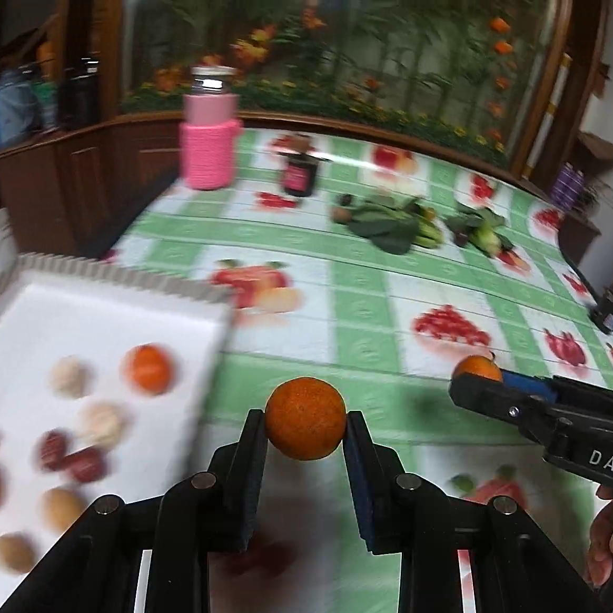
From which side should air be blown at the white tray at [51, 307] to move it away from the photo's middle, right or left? Right
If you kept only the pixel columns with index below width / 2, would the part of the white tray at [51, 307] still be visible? Yes
